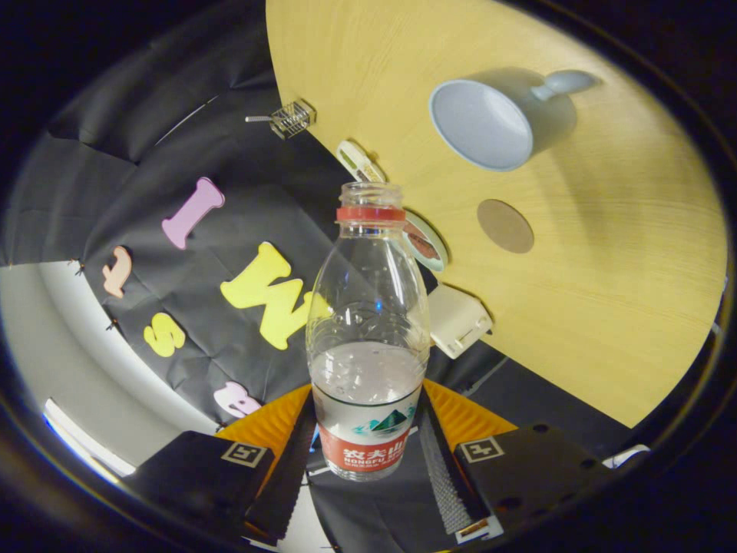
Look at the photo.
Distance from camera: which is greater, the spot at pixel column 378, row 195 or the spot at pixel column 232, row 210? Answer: the spot at pixel column 232, row 210
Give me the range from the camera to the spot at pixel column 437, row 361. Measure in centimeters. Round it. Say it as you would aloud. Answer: ninety centimetres
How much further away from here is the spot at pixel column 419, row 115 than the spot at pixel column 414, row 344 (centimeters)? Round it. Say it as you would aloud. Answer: sixteen centimetres
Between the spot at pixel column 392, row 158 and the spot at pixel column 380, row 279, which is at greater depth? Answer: the spot at pixel column 392, row 158
